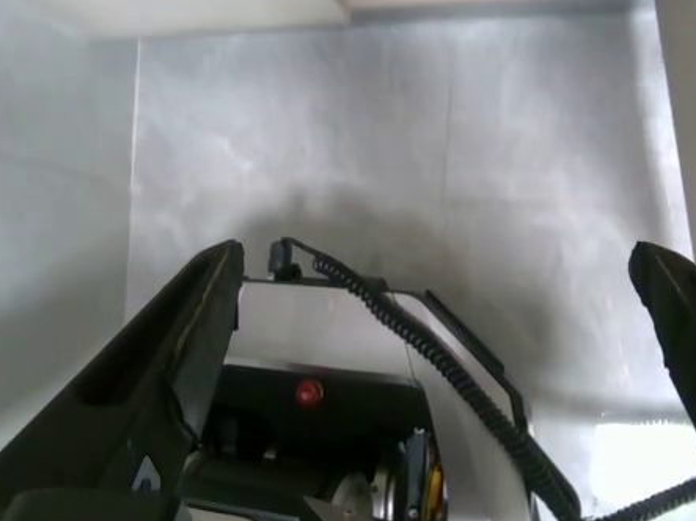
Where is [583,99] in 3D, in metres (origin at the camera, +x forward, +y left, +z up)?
(0.712, -0.340, 0.233)

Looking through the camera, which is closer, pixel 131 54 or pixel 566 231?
pixel 566 231

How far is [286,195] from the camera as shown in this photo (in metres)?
0.872

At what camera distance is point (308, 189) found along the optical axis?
0.858 m

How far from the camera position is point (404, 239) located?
796mm

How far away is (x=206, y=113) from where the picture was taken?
93.3 cm

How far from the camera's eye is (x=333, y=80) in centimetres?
85.3

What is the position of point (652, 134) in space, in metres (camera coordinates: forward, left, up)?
(0.681, -0.427, 0.178)

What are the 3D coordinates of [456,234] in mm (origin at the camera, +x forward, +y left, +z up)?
(768, -164, 39)

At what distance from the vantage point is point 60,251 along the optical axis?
3.258 ft

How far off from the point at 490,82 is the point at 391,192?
8.77 inches

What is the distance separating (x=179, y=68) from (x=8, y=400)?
647mm

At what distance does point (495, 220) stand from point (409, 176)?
0.151m

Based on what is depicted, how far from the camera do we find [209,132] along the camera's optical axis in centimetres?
93.0

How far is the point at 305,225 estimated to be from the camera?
857mm

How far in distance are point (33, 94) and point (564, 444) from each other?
1.030 meters

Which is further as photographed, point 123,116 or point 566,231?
point 123,116

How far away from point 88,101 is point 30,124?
12.3 cm

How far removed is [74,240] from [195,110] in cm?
34.1

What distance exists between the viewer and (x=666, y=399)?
2.263 feet
